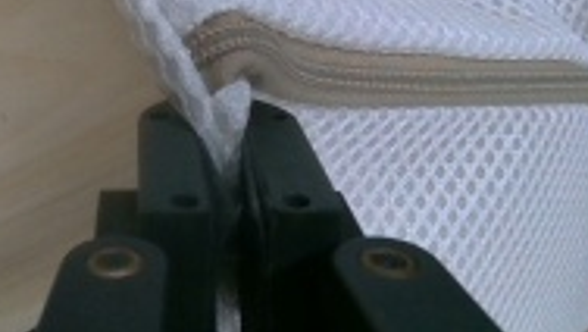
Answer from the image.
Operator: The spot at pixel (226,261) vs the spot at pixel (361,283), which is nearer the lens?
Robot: spot at pixel (361,283)
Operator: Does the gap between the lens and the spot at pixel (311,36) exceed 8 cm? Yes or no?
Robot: Yes
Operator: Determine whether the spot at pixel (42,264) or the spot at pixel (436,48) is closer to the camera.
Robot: spot at pixel (42,264)
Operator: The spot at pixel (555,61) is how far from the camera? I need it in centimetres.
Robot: 21.2
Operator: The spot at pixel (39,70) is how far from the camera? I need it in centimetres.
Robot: 15.9
